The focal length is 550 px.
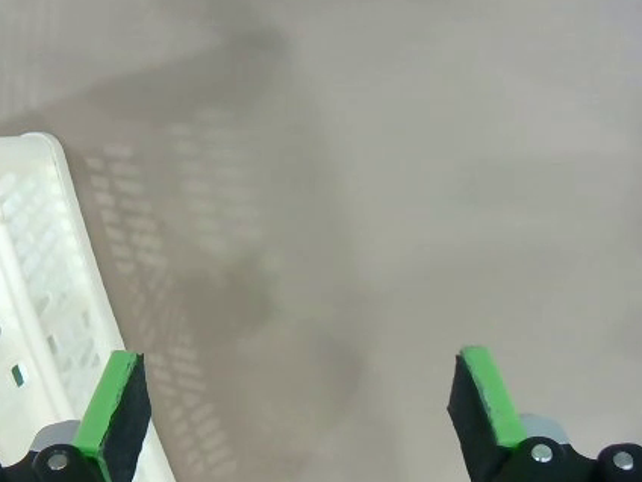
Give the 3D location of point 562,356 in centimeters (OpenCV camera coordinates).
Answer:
(15.9, 7.7, 33.3)

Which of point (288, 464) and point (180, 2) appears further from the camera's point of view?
point (288, 464)

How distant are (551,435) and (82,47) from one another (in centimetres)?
31.2

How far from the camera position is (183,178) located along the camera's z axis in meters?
0.310

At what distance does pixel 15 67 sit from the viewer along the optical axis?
29.5cm

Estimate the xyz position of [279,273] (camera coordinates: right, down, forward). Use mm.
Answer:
(-24, 19, 321)

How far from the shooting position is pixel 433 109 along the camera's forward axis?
0.303m

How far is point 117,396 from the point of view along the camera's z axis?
0.110 meters

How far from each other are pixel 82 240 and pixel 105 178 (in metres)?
0.040

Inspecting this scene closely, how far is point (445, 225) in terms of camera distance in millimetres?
316

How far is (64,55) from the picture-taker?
11.59 inches

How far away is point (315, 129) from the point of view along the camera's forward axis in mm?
305

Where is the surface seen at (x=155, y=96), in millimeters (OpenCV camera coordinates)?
(-95, -84, 300)

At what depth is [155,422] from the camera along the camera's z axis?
34.2cm

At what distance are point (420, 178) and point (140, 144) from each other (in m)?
0.164

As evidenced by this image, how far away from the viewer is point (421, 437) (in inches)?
13.51

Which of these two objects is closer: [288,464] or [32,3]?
[32,3]

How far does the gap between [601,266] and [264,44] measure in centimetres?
24.9

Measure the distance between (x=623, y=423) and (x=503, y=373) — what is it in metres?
0.115

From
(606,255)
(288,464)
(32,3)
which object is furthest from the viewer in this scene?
(288,464)

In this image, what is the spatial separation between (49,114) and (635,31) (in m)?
0.374

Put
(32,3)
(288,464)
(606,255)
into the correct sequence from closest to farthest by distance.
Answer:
(32,3) < (606,255) < (288,464)

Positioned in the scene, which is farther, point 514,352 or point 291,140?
point 514,352
